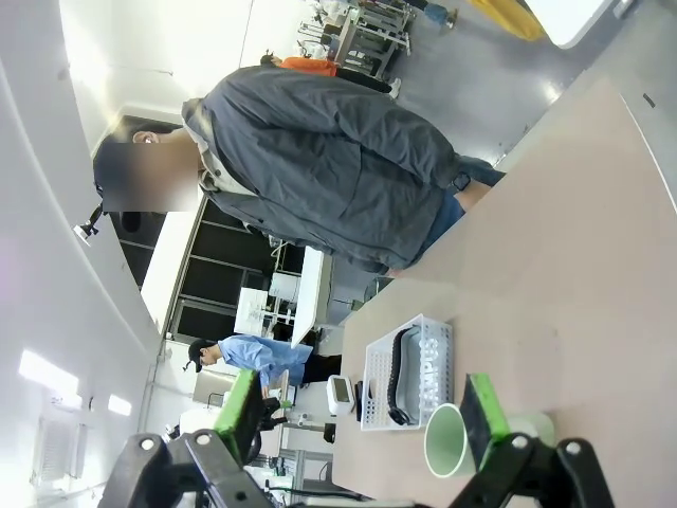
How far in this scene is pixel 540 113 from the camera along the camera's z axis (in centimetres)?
166.7

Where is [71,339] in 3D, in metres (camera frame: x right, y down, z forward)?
(-2.210, 0.642, 2.584)

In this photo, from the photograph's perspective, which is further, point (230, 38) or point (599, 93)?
point (230, 38)

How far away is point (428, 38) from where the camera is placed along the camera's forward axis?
11.004 feet

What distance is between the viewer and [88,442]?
2.903 meters

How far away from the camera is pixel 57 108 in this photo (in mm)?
1732

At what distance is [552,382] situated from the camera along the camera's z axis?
43.6cm

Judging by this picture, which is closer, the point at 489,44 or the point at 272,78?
the point at 272,78

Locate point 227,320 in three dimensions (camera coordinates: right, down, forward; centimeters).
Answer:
(-177.1, 93.6, 590.3)

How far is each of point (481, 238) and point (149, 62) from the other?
4.808 meters

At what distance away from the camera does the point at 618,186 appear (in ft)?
1.278

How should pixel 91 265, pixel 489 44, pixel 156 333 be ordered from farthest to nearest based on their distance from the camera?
1. pixel 156 333
2. pixel 91 265
3. pixel 489 44

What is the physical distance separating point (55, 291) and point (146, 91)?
3.175 metres

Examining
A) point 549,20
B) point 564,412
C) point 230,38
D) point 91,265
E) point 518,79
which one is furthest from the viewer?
point 230,38

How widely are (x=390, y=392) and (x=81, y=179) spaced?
2726 mm

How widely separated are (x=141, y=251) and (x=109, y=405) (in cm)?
264.1

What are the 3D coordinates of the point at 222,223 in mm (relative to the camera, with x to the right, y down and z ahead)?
(-1922, -622, 6127)

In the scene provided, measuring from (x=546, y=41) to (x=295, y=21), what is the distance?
3054mm

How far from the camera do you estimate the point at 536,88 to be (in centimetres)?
171.1

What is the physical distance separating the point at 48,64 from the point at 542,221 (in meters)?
2.362

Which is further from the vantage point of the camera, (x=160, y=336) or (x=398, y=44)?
(x=160, y=336)

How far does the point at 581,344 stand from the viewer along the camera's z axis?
0.406 m

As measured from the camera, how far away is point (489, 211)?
26.66 inches
